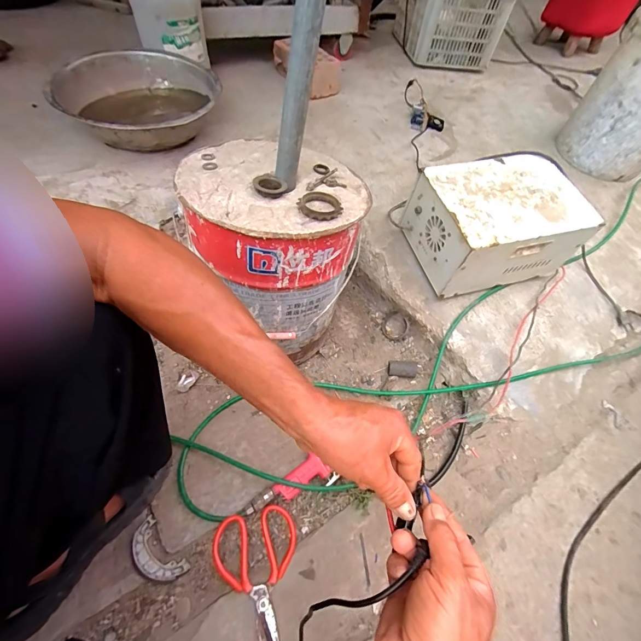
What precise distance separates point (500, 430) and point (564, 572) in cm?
21.7

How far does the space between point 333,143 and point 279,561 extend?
0.95 meters

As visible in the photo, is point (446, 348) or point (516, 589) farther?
point (446, 348)

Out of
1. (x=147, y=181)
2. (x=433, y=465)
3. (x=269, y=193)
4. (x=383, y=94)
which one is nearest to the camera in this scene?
(x=269, y=193)

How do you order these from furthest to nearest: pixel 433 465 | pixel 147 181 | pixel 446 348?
1. pixel 147 181
2. pixel 446 348
3. pixel 433 465

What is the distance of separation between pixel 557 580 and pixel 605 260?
73.0 cm

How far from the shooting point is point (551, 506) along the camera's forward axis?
557mm

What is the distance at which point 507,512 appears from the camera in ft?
1.81

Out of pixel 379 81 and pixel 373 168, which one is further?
pixel 379 81

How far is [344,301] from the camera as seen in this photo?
32.72 inches

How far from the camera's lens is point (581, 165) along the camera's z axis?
3.357 ft

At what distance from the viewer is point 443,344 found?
0.68m

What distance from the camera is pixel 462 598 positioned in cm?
23.5

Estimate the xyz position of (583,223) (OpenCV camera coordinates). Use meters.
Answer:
(0.490, -0.181, 0.637)

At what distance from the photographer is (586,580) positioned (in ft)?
1.62

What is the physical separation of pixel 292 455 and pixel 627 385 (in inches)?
27.38

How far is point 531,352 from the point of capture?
2.296ft

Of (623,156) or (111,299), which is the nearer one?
(111,299)

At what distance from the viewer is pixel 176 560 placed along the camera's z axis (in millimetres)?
513

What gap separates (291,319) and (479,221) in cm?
38.0

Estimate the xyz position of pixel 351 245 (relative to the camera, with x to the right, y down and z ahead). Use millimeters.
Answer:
(49, -116, 533)

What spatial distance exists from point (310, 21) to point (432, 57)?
1102 millimetres

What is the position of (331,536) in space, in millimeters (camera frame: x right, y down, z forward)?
(17, 337, 534)
